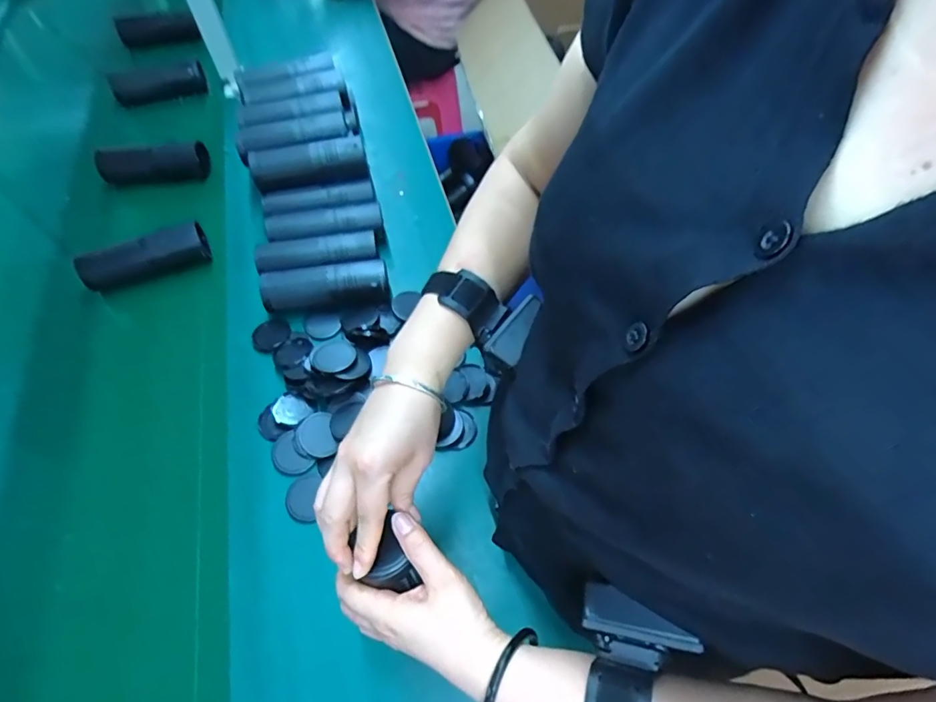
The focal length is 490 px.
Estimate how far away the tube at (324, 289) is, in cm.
64.7
